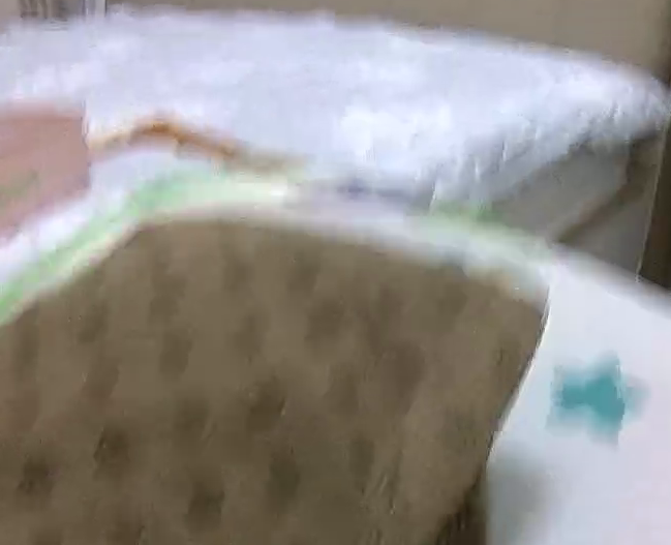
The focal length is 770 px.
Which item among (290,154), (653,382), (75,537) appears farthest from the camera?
(290,154)

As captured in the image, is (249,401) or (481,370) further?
(481,370)

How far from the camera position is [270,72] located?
40.77 inches

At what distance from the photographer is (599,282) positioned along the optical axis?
40.3 centimetres

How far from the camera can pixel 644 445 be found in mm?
285

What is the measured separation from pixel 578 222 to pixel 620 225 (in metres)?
0.211

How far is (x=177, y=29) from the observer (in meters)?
1.488

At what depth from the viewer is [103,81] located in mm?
1040

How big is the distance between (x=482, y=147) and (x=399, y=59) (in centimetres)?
42.8

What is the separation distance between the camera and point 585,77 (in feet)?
3.495

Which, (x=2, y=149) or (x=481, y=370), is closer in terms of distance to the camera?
(x=481, y=370)

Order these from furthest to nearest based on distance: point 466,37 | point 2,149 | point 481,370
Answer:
point 466,37 → point 2,149 → point 481,370

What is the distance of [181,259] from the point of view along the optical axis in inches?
10.53

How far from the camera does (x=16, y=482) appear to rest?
0.201 metres

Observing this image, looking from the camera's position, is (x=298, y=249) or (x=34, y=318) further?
(x=298, y=249)

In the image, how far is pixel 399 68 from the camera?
3.474ft

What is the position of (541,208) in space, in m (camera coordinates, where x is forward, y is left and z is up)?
(0.873, -0.233, 0.077)

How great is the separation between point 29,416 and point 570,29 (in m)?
1.237

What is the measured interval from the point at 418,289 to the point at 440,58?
93.4 cm

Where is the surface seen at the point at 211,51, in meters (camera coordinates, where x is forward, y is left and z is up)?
(1.211, 0.207, 0.356)

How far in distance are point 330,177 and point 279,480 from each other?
16.83 inches

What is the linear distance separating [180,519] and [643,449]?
0.614ft

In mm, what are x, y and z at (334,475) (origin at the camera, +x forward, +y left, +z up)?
(207, 1, -55)
